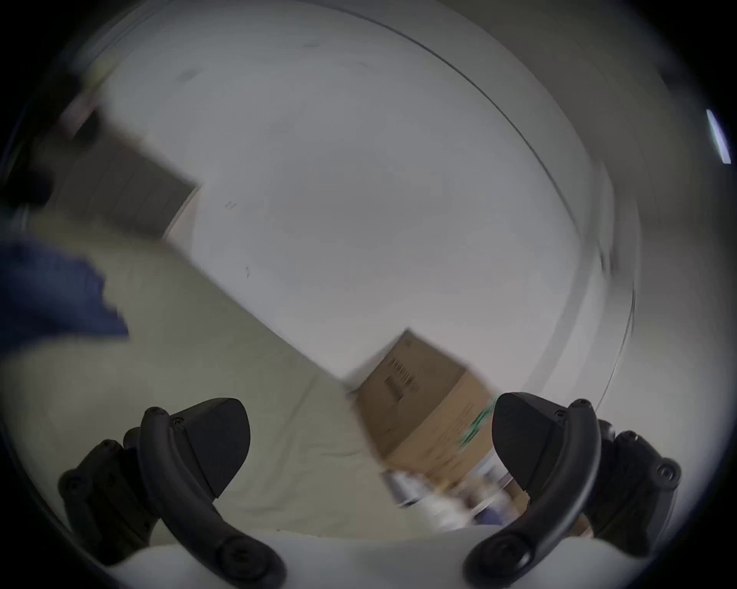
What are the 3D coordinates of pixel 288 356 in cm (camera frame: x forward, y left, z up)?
(100.3, 39.5, -30.3)

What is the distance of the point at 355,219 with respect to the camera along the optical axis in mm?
1162

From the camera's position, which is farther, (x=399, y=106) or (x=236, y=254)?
(x=399, y=106)

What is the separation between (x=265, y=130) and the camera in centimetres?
97.9

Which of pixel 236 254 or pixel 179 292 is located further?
pixel 236 254

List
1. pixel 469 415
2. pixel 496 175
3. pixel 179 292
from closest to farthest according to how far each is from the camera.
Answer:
pixel 179 292
pixel 469 415
pixel 496 175

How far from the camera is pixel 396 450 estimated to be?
67.0 centimetres

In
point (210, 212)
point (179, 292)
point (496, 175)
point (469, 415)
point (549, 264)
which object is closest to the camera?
point (179, 292)

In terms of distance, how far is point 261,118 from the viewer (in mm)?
957

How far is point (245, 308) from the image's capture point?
106.2 cm

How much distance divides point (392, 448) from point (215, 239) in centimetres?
131.6

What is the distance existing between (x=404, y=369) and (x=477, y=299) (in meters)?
0.760

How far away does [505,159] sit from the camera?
1389 millimetres

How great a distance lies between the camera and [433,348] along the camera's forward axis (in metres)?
0.983

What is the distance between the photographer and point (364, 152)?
1.132 meters

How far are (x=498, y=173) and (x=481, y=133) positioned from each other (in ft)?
1.227

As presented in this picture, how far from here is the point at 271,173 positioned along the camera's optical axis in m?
1.026

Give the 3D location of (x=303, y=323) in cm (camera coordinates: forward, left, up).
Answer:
(114.4, 34.9, -15.2)

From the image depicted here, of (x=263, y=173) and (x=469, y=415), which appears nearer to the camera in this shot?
(x=469, y=415)

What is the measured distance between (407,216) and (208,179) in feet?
3.999

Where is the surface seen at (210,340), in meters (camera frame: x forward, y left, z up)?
(0.579, 0.509, -0.147)

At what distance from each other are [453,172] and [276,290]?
4.469 feet

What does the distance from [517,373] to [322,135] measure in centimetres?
238.5
